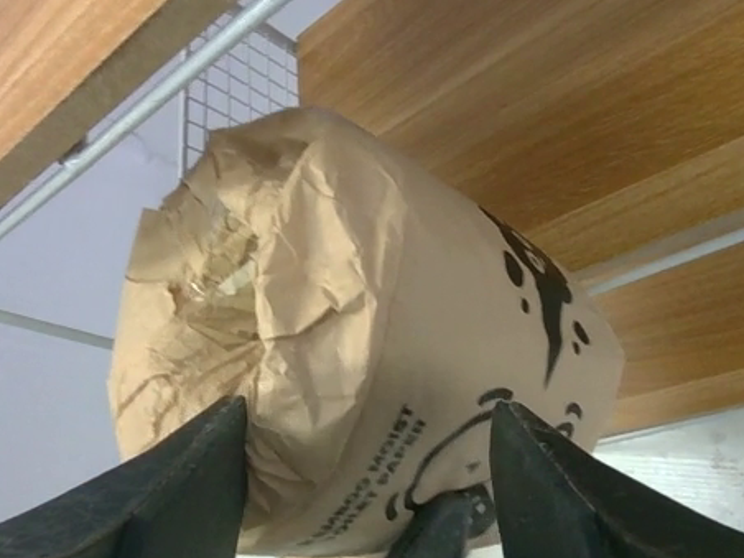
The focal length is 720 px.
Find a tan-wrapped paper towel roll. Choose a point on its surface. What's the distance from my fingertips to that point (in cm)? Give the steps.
Where the fingertips would meet: pixel (368, 409), depth ≈ 14.9 cm
Tan-wrapped paper towel roll: pixel (338, 297), depth ≈ 14.1 cm
Ahead = object depth − fingertip depth = 14.1 − 14.9 = -0.8 cm
Right of the fingertips ≈ -0.6 cm
Down from the fingertips ≈ -2.3 cm
Distance = √(ahead² + right² + down²) = √((-0.8)² + (-0.6)² + (-2.3)²) = 2.5 cm
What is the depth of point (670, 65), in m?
0.23
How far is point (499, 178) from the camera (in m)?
0.27
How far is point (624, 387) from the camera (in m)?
0.47
